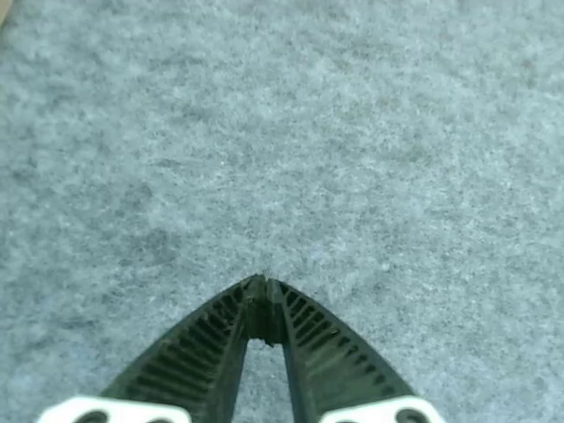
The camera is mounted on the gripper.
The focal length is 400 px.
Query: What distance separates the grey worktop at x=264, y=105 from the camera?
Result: The camera is 0.151 meters from the grey worktop at x=264, y=105.
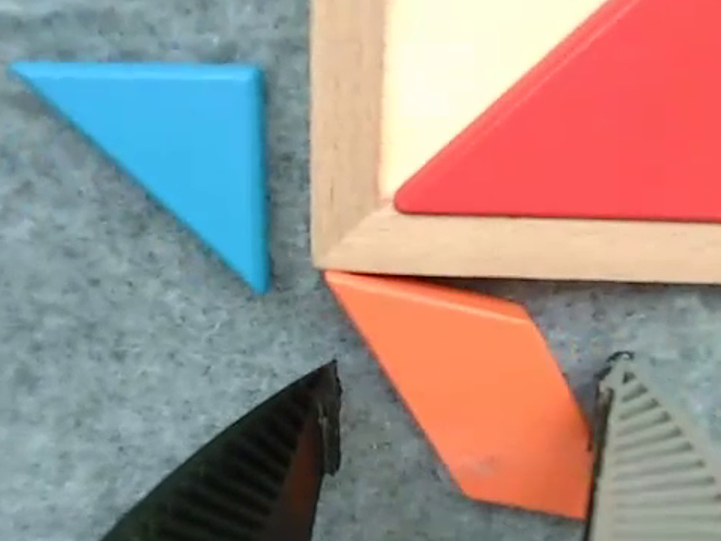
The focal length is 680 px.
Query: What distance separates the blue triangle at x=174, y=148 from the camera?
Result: The camera is 0.099 meters from the blue triangle at x=174, y=148.
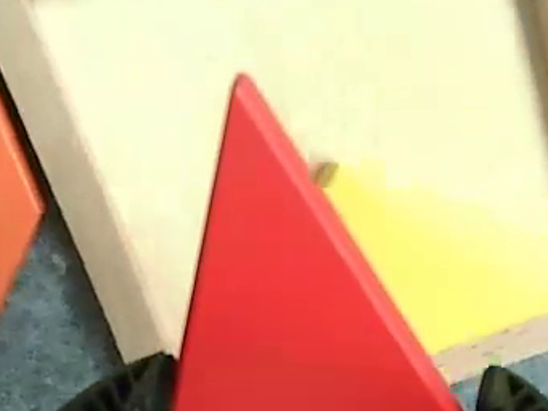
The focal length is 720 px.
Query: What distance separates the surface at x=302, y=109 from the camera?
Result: The camera is 0.160 meters from the surface at x=302, y=109.
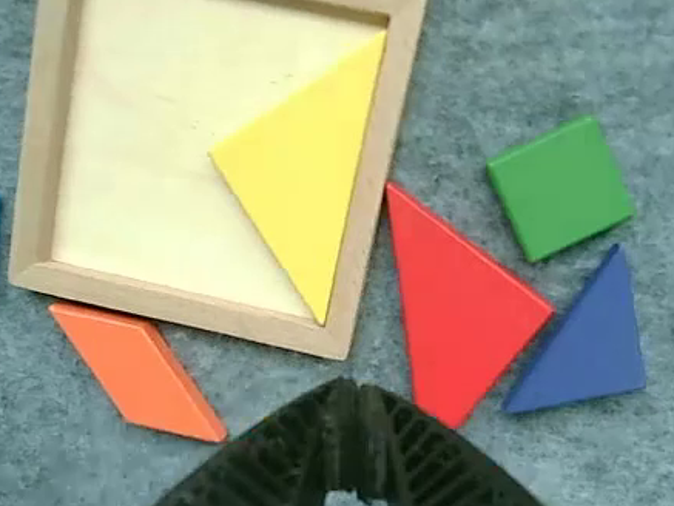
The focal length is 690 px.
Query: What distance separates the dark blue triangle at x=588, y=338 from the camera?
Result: The camera is 0.214 meters from the dark blue triangle at x=588, y=338.
